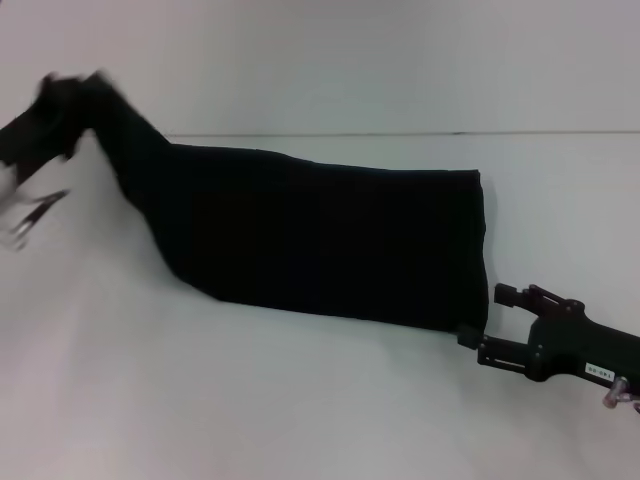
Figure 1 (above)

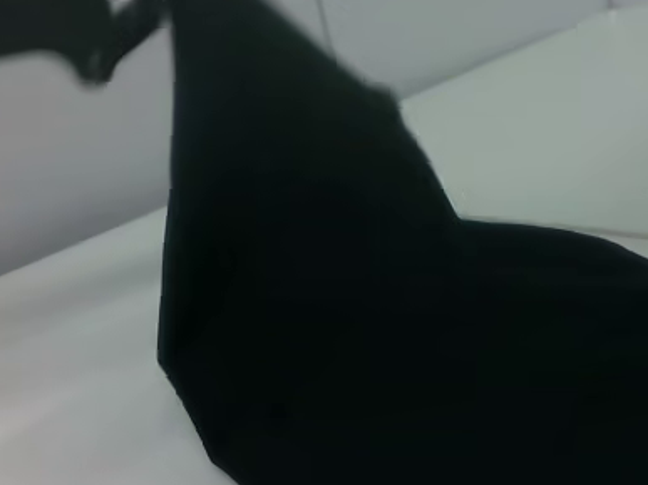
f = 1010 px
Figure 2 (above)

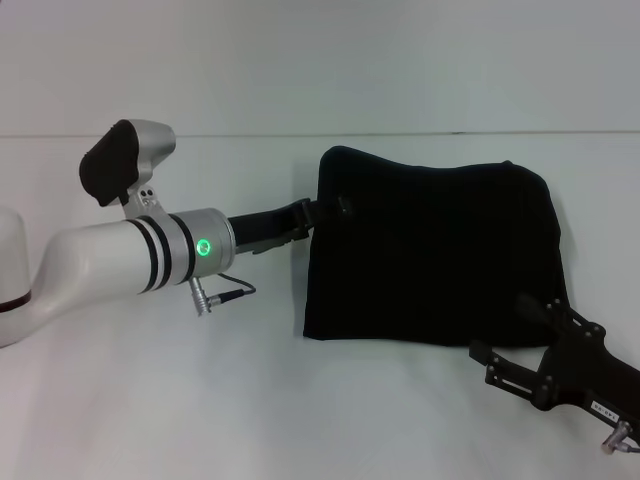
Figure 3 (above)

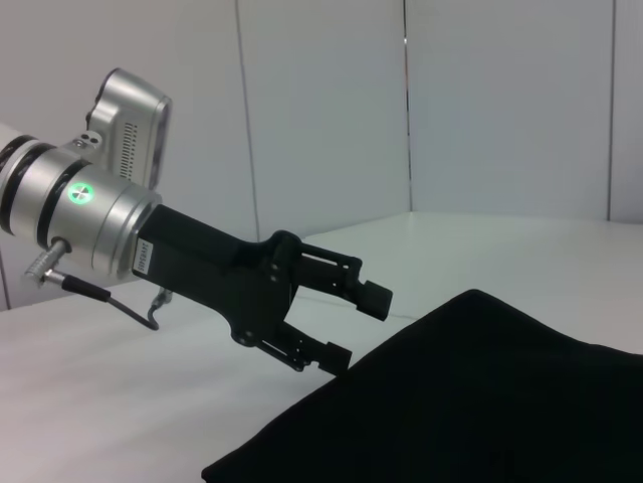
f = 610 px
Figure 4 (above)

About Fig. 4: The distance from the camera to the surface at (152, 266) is 0.353 m.
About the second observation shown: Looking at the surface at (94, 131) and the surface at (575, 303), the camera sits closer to the surface at (575, 303).
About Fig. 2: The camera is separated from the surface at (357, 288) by 0.507 m.
